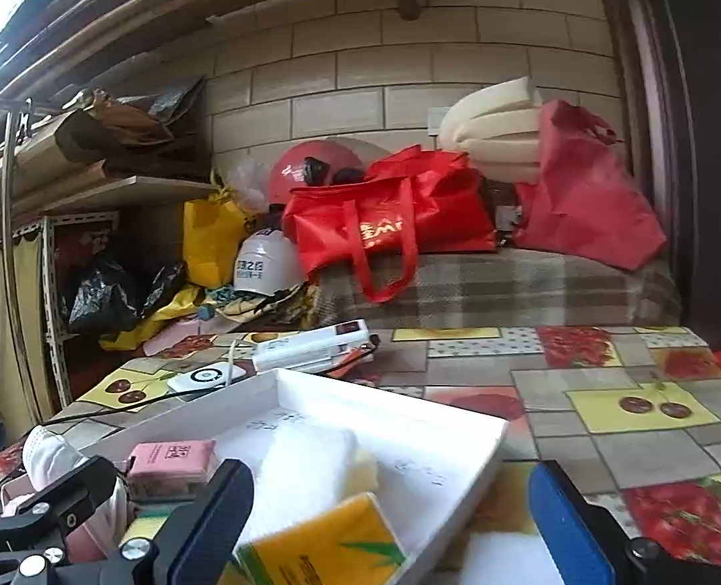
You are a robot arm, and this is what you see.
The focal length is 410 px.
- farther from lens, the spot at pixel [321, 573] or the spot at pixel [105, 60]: The spot at pixel [105, 60].
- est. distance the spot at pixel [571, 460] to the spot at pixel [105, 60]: 68.8 inches.
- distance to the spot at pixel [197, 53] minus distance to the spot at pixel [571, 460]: 34.6 inches.
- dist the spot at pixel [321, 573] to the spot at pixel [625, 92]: 45.7 inches.
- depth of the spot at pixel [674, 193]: 26.0 inches.
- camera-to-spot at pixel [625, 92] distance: 31.7 inches.
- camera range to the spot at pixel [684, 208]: 25.0 inches.
